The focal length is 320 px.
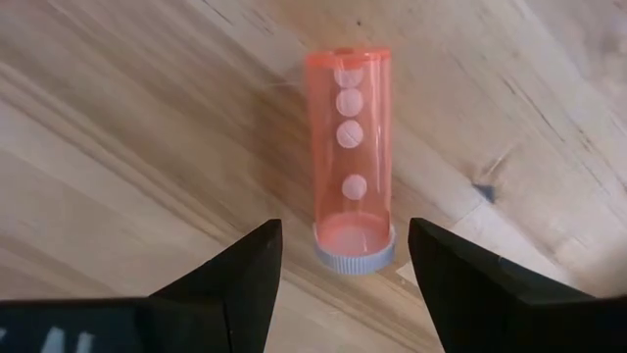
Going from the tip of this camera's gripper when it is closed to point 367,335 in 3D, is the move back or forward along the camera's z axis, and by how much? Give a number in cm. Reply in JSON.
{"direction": "forward", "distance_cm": 3.8}

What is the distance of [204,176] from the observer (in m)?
0.110

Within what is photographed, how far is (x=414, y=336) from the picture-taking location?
148mm

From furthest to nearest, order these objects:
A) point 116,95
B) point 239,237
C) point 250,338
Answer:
point 239,237, point 116,95, point 250,338

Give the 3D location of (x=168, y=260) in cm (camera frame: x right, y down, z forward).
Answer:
(-6.1, 3.4, 12.6)

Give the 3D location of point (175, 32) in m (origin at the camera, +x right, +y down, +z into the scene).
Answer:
(-0.041, -0.041, 0.089)

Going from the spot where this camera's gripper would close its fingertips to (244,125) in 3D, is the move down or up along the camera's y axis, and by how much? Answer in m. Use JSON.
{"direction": "up", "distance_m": 0.035}

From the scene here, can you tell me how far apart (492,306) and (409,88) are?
2.49 inches

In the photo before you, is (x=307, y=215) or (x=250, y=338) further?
(x=307, y=215)

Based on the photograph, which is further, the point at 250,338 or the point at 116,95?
the point at 116,95

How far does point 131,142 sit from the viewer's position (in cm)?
10.4

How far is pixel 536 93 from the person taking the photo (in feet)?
0.322

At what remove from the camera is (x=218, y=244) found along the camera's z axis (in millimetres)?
123

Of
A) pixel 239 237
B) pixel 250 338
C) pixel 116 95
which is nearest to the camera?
pixel 250 338

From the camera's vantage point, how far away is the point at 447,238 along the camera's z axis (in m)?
0.087

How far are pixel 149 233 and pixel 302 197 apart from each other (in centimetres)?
6.1

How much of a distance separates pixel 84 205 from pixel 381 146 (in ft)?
0.354

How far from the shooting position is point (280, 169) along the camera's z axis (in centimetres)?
10.9

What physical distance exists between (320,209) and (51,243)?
107 mm

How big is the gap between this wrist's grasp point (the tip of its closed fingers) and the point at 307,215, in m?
0.018

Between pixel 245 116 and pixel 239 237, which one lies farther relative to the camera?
pixel 239 237

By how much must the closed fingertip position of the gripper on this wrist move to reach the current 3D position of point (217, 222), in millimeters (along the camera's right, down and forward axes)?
(-49, -1, 9)

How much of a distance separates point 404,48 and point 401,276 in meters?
0.088

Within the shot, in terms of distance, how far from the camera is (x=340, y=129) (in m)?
0.094

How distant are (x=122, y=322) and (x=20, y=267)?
0.449ft

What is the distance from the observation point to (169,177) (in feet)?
0.360

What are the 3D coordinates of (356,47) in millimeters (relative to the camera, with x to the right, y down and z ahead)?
(10, -37, 91)
